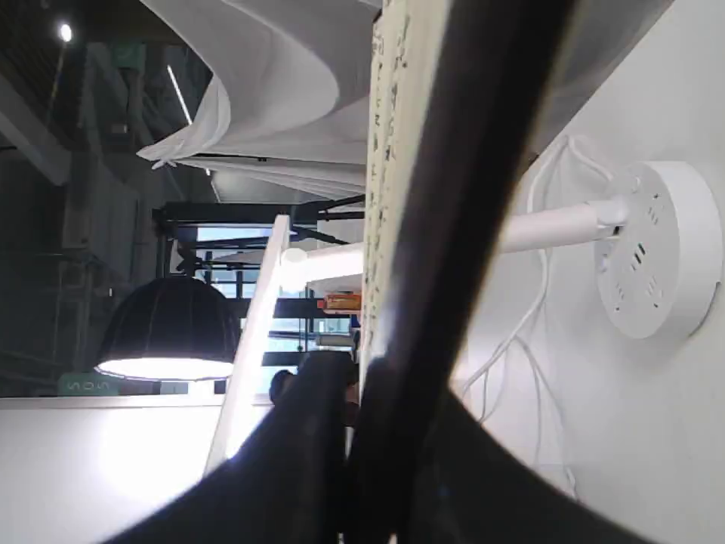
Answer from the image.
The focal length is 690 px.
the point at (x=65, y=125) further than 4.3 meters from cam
yes
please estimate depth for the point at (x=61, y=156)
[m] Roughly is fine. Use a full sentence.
The distance from the camera to the point at (x=61, y=156) is 5.5 meters.
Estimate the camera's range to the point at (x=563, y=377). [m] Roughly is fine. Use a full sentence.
Relative to the camera, the point at (x=563, y=377) sits at a depth of 0.8 meters.
